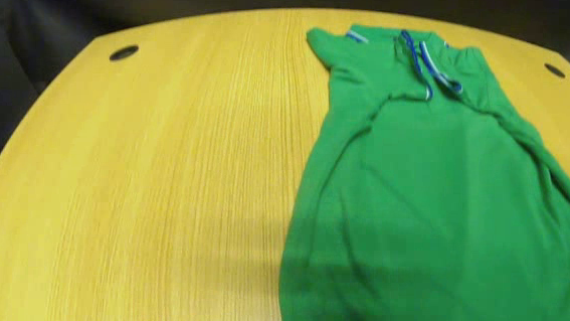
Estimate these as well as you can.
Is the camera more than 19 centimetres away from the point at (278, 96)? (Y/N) Y
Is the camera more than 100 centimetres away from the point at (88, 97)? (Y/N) N
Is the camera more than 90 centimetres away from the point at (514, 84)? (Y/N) N
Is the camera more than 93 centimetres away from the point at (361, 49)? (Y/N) N
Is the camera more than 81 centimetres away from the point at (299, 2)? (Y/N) N
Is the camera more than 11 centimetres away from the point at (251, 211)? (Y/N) Y
